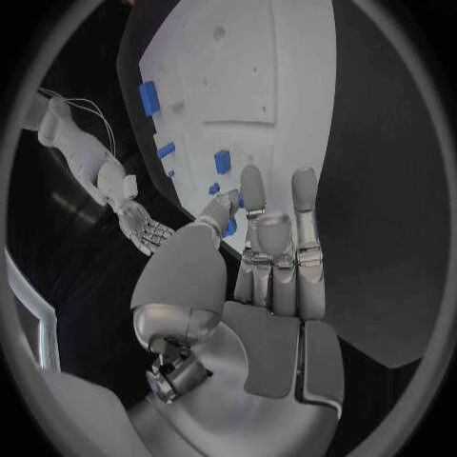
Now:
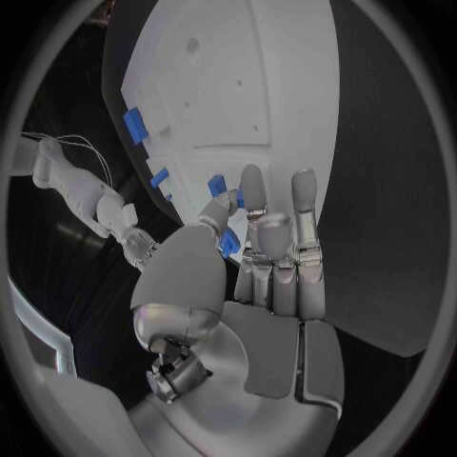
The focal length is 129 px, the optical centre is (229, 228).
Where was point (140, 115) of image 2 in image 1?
[155, 89]
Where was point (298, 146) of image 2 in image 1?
[299, 130]
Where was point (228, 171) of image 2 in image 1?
[234, 148]
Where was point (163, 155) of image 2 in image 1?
[172, 130]
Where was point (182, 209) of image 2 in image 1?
[182, 188]
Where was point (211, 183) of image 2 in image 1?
[217, 156]
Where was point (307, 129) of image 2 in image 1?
[308, 116]
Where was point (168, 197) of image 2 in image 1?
[170, 174]
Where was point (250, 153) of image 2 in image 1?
[256, 133]
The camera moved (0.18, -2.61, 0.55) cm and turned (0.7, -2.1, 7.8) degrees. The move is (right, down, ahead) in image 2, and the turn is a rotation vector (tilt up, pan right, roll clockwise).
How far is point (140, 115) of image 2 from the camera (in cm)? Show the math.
Same point in image 1: (155, 89)
Lens distortion: too large to triangulate
Depth by eye ≈ 18.4 cm
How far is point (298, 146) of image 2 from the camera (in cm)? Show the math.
Same point in image 1: (299, 130)
Lens distortion: too large to triangulate
Depth by eye ≈ 8.8 cm
